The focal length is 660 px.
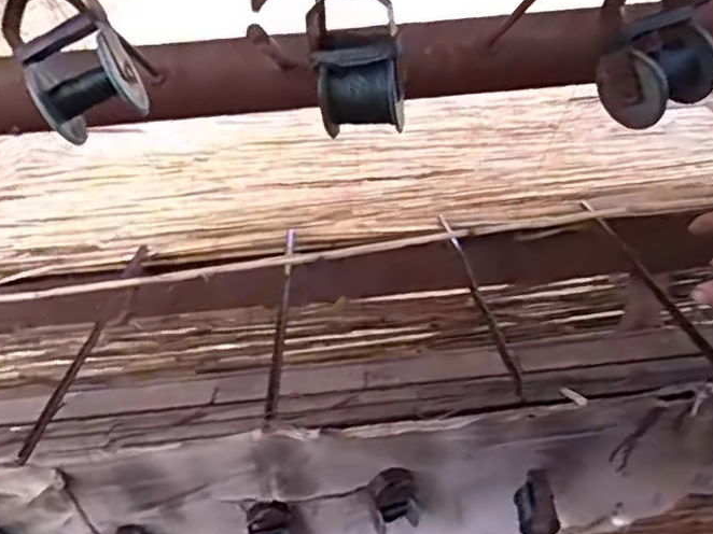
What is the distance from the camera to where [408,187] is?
2.692 m

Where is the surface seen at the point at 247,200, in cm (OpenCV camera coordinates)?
(-47.7, -28.9, 290.2)

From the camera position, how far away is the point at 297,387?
678 millimetres

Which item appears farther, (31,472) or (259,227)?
(259,227)

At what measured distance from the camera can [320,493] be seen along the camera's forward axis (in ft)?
2.420

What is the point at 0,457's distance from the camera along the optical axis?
0.682m

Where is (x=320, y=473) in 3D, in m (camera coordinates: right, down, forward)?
(-0.039, 0.224, 0.720)

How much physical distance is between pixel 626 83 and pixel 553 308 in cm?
62.2

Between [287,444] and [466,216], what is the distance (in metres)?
2.147

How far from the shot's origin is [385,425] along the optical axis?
69.6 centimetres

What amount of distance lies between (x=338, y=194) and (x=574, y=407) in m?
1.942

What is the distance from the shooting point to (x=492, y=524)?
85.2 cm

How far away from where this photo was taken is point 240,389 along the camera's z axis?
67.7cm

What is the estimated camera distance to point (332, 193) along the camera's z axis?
101.21 inches

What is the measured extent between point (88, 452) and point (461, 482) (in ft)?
1.394

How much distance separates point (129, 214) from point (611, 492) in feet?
6.988

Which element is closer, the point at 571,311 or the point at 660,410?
the point at 660,410

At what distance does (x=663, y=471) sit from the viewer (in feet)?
2.781

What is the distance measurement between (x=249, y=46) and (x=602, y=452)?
2.056 ft

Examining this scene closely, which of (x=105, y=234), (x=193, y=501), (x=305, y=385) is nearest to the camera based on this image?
(x=305, y=385)

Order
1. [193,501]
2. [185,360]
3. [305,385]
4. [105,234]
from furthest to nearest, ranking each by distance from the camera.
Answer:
1. [105,234]
2. [185,360]
3. [193,501]
4. [305,385]

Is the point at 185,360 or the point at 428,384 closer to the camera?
the point at 428,384

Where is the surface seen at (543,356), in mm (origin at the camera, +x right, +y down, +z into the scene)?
(196, 95, 695)
